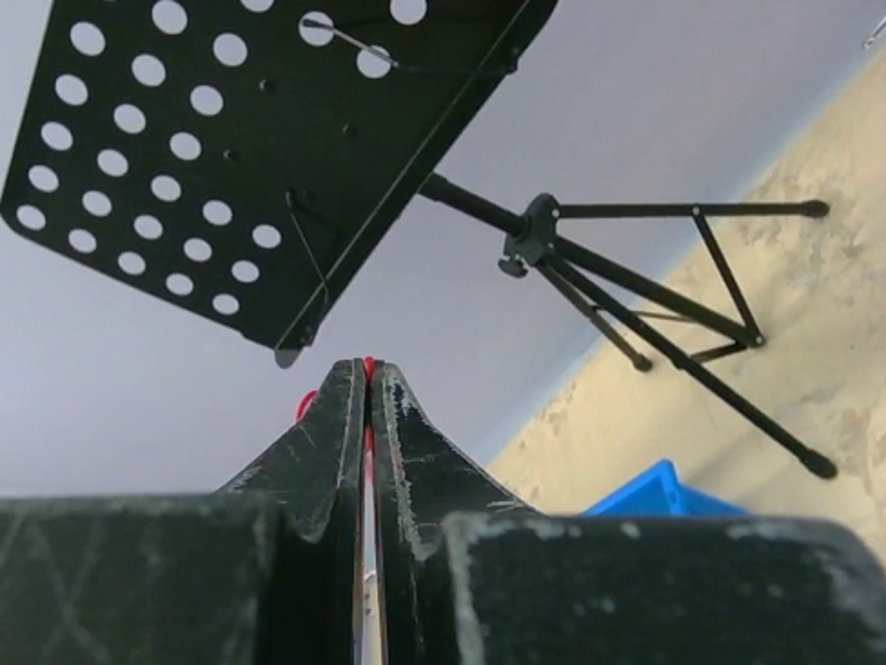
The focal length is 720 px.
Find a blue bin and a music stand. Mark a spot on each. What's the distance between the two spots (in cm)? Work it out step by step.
Blue bin: at (654, 491), depth ≈ 63.2 cm
Music stand: at (282, 22), depth ≈ 45.6 cm
Difference across the image ≈ 46.6 cm
Depth difference = 63.2 - 45.6 = 17.6 cm
Distance = √(difference across the image² + depth difference²) = √(46.6² + 17.6²) = 49.8 cm
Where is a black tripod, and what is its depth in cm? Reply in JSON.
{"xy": [536, 246], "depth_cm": 59.3}
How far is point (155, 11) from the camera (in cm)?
45.6
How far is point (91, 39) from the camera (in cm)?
47.1
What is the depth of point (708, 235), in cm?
66.3
